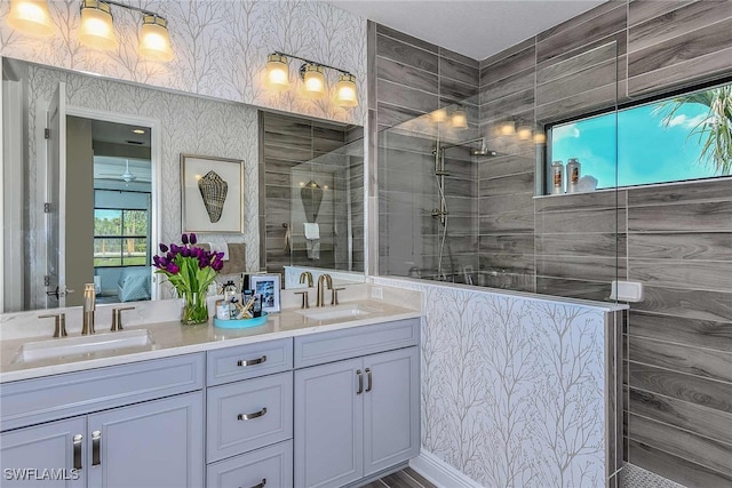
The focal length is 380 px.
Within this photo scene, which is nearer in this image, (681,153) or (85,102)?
(85,102)

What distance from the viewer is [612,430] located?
4.57ft

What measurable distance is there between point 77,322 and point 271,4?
1.96m

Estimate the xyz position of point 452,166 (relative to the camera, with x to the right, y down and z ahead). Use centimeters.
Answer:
(57, -52, 253)

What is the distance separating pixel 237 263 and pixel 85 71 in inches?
44.1

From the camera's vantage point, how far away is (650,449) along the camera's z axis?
210 cm

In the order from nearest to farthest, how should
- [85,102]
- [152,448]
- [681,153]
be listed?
[152,448], [85,102], [681,153]

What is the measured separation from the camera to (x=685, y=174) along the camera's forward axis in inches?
81.3

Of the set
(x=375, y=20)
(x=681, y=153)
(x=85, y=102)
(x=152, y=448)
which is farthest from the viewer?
(x=375, y=20)

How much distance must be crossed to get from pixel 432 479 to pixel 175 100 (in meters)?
2.40

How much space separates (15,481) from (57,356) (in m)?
0.43

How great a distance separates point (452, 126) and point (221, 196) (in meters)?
1.50

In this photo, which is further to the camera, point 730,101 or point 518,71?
point 518,71

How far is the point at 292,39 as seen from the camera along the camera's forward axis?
232 centimetres

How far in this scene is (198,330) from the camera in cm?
173

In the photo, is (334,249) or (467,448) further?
(334,249)

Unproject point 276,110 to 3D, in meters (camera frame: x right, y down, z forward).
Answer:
(-0.53, -0.79, 2.27)

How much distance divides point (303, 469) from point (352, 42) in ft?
8.24

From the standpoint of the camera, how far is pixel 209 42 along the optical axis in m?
2.03

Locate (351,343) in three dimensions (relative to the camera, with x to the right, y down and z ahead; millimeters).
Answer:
(-71, 497, 1907)

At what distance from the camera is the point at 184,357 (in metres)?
1.47

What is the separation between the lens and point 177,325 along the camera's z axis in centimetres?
183

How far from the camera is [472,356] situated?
1.87m
